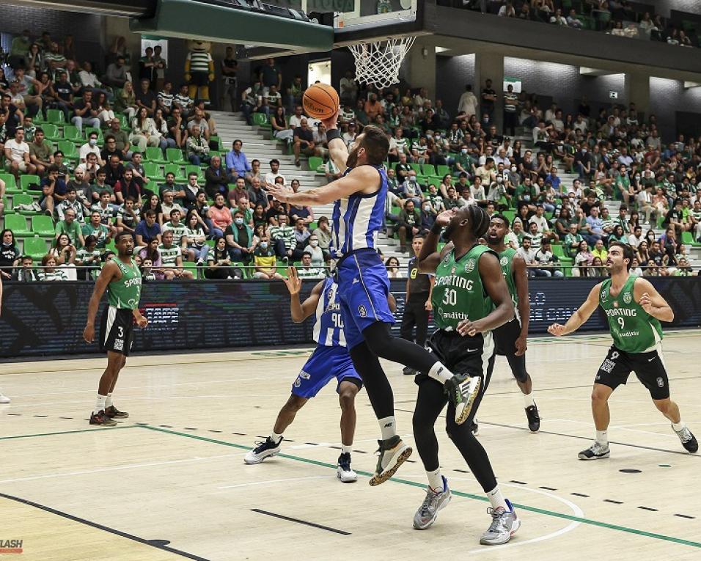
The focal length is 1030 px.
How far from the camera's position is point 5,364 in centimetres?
1509

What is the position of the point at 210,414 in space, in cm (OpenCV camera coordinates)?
(-149, 143, 1099)

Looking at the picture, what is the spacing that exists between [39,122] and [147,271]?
5.24m

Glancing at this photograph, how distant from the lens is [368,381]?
22.1ft

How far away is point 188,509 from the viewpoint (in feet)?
22.1

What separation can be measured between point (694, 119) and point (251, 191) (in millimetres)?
25071

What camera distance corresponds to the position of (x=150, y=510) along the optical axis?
671 centimetres

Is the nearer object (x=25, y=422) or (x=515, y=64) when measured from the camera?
(x=25, y=422)

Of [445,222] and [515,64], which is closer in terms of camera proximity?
[445,222]

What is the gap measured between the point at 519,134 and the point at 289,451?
2439 cm

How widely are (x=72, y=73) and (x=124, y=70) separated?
1.40 meters

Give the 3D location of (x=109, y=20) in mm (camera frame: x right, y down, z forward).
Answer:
(-5871, -6345, 25156)

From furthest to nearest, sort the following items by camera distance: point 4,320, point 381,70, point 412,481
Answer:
point 381,70
point 4,320
point 412,481

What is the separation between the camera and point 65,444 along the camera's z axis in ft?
29.9

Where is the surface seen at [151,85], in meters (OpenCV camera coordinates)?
(-4.50, -4.41, 23.31)

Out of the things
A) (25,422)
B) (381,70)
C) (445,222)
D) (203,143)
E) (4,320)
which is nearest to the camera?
(445,222)

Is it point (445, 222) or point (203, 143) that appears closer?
point (445, 222)

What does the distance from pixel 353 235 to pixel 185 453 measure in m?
2.98

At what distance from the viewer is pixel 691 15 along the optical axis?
1430 inches

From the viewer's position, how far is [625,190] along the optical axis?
97.8ft

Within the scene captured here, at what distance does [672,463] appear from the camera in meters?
8.62

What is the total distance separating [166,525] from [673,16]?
3477 cm

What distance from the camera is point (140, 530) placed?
6176mm
